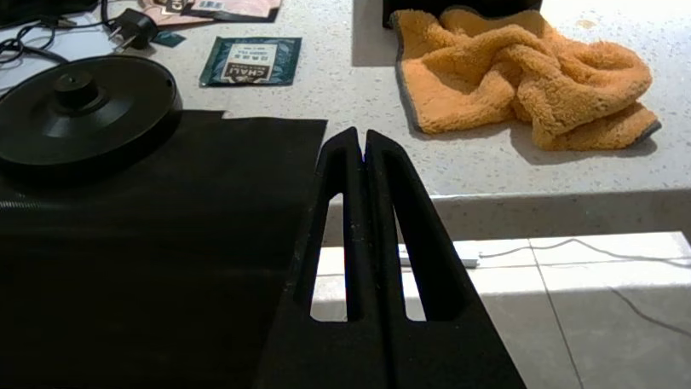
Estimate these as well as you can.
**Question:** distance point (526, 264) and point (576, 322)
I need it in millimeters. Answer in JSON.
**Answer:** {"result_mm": 174}

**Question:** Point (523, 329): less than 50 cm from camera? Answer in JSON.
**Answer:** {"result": false}

